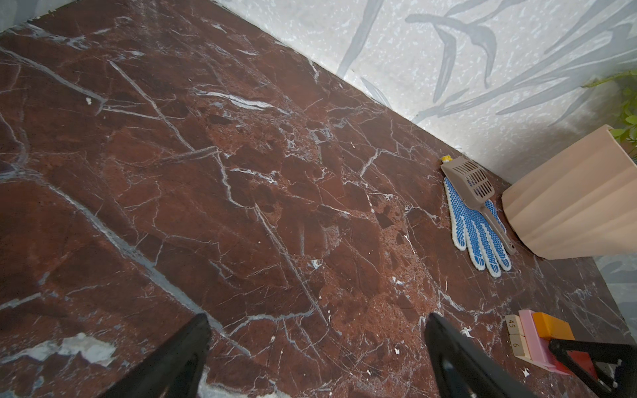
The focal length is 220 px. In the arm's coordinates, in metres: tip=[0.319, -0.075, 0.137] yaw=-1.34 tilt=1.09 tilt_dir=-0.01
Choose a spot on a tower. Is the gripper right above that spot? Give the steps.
Tower: pixel (532, 339)
Going straight down, the gripper lands at: (252, 340)
Gap right in the image ~ 0.371 m
Gap up in the image ~ 0.002 m
Image right, in the arm's axes = (cos(yaw), sin(yaw)) = (cos(-1.34), sin(-1.34)) = (0.229, -0.973)
Image up, in the arm's axes = (-sin(yaw), cos(yaw)) = (0.973, 0.229)
Move = gap right * image right + gap up * image up = 0.371 * (0.229, -0.973) + 0.002 * (0.973, 0.229) = (0.087, -0.361) m
Goal = tip + move = (0.319, -0.075) + (0.087, -0.361) = (0.406, -0.436) m
Distance to move = sqrt(0.087**2 + (-0.361)**2) = 0.371 m
Lined up (within 0.02 m)? 0.371 >= 0.02, so no
